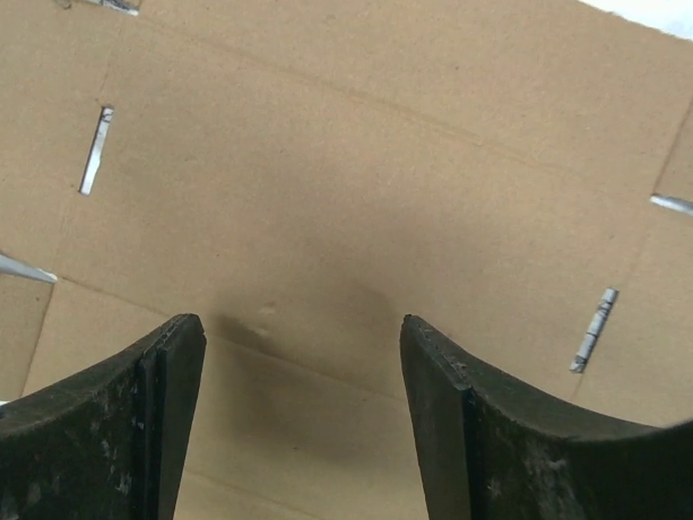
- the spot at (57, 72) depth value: 15.6 centimeters
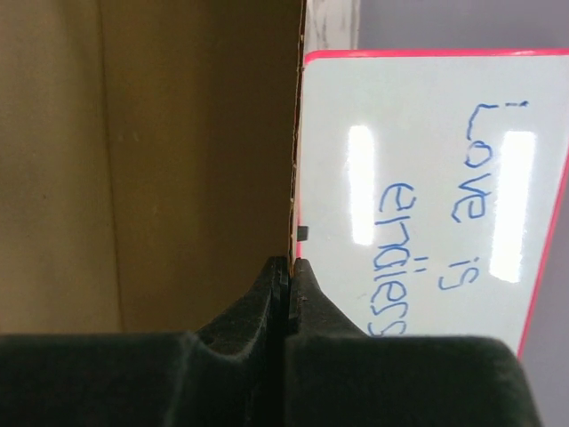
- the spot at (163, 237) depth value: 19.8 centimeters
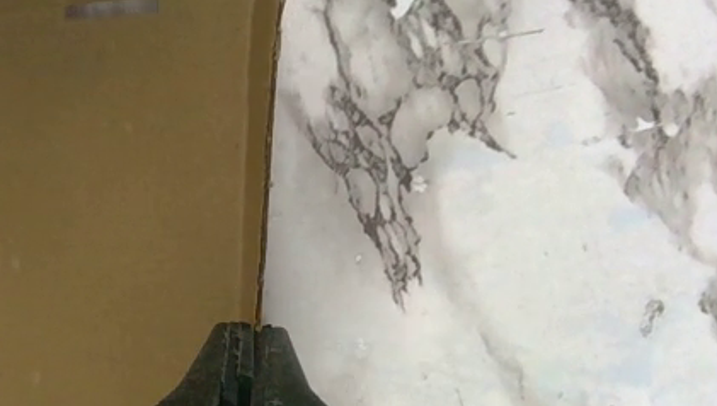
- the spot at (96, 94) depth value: 20.5 centimeters
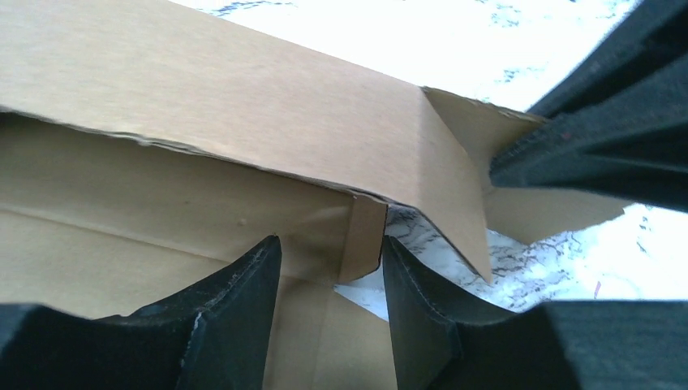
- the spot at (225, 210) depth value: 16.8 centimeters
